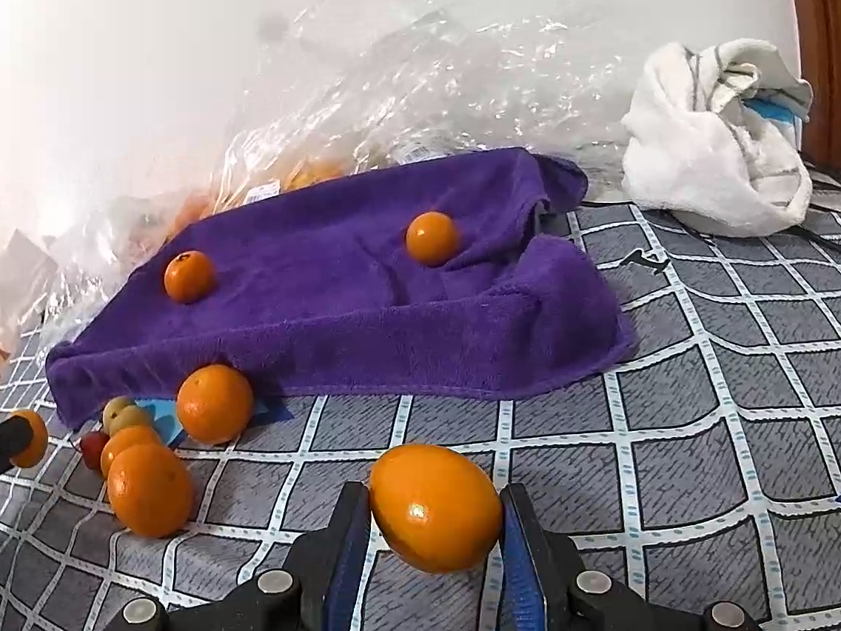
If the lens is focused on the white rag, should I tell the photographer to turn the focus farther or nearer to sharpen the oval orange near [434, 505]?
nearer
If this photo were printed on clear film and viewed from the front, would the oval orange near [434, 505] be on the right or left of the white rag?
left
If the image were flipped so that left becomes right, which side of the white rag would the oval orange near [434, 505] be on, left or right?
right
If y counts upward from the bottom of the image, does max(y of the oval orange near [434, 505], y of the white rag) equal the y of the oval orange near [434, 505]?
no
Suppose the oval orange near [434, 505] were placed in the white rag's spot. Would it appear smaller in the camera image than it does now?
yes
